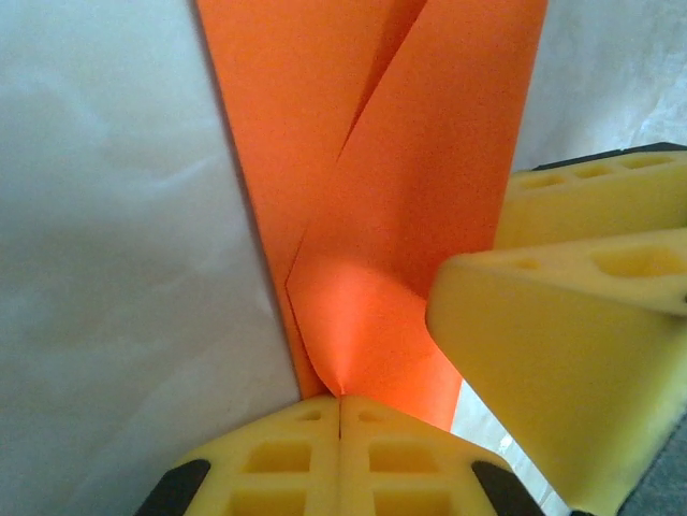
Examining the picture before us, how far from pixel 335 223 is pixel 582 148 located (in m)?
0.128

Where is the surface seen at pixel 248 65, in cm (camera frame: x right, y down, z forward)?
(-1.3, -2.9, 6.1)

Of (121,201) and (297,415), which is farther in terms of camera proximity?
(297,415)

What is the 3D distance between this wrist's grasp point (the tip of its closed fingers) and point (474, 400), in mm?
73

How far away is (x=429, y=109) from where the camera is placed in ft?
0.257

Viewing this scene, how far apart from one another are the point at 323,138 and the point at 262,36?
0.019 m

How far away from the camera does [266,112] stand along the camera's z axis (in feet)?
0.214

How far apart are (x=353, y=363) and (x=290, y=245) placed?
31 mm

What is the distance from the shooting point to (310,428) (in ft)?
0.244

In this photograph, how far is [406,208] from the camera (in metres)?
0.084

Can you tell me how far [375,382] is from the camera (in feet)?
0.307

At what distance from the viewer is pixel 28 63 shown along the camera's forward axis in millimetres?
45

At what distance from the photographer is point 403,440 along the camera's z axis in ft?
0.233

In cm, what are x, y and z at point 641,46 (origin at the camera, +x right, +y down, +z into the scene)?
(12.8, -9.0, 17.5)

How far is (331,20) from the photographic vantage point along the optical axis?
68 millimetres

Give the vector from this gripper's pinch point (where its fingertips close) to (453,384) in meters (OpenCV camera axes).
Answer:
(0.028, -0.004, 0.011)

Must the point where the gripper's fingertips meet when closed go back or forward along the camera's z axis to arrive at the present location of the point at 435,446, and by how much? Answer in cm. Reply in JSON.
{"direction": "back", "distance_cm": 2.5}

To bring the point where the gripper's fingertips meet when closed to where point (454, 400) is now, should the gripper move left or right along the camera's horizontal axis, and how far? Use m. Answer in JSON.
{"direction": "right", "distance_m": 0.029}

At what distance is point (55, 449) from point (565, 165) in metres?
0.125

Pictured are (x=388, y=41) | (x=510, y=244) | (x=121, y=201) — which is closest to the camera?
(x=121, y=201)

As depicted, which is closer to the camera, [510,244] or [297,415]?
[297,415]

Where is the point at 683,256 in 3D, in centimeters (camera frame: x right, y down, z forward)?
(4.8, -0.1, 5.8)

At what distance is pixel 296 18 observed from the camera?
0.211 ft

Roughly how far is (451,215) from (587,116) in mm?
107

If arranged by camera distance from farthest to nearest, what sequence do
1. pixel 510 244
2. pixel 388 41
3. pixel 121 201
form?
1. pixel 510 244
2. pixel 388 41
3. pixel 121 201

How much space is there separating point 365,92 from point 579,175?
0.064 meters
